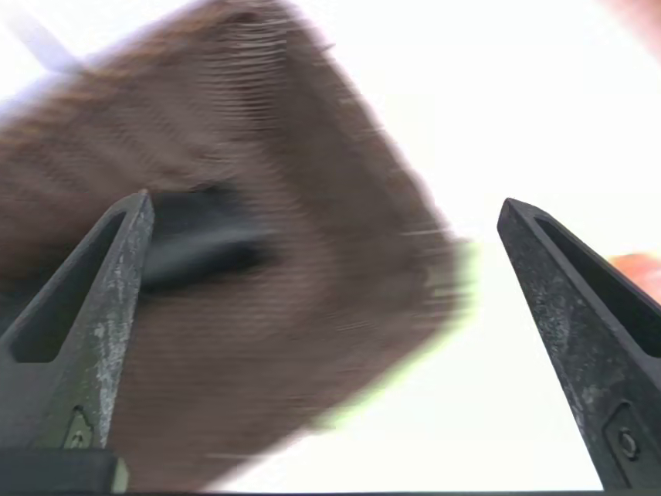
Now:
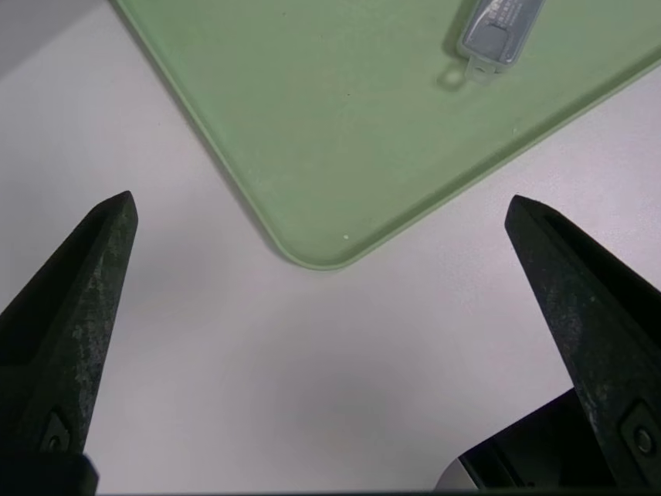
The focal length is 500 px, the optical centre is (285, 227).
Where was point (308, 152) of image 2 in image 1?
out of view
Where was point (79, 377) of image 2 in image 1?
on the gripper
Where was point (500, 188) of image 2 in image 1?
out of view
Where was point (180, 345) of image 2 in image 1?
out of view
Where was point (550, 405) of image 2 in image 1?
out of view
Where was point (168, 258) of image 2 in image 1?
out of view
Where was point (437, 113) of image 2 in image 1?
out of view
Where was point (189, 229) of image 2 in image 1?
out of view
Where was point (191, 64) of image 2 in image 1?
out of view
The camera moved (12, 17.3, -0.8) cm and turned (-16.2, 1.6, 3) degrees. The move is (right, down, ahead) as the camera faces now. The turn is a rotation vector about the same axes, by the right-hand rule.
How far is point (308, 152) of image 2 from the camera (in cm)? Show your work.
In image 1: out of view, so can't triangulate
Depth by eye ≈ 31.2 cm
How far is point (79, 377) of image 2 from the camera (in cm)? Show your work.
In image 1: it moves with the camera, so can't triangulate
Depth by eye ≈ 8.7 cm
